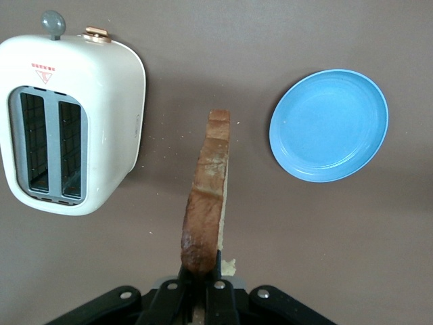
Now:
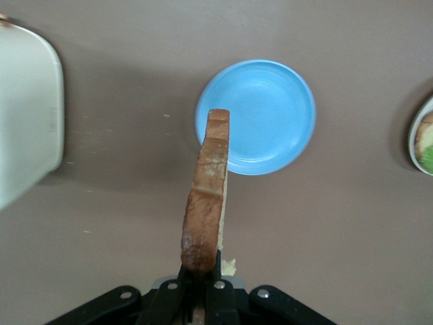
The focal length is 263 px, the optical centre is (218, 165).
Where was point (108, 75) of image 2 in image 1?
[187, 84]
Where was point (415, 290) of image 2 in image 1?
out of view
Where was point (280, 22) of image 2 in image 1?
[357, 32]
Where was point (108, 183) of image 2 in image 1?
[176, 187]
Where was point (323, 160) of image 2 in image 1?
[390, 168]
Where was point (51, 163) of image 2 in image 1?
[130, 165]
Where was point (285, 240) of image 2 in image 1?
[343, 249]
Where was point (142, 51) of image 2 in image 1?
[221, 62]
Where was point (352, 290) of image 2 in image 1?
[412, 305]
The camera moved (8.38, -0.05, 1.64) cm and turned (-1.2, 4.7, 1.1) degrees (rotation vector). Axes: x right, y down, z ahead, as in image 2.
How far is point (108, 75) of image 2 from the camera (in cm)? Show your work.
Match in image 1: (187, 84)
Lens distortion: small
Corrected for the turn = (187, 84) rotated by (1.2, -4.7, -1.1) degrees = (163, 78)
Disparity in x = 163 - 108 = 55 px
Pixels from centre = 163 - 218 = -55 px
Depth = (focal length * move right - pixels from centre * move ahead) / disparity = (263 * 8.38 - (-55) * 1.64) / 55 = (2203.94 - (-90.2)) / 55 = 2294.14 / 55 = 41.7 cm
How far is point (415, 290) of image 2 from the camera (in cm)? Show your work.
Match in image 1: out of view, so can't triangulate
Depth by eye ~ 70.1 cm
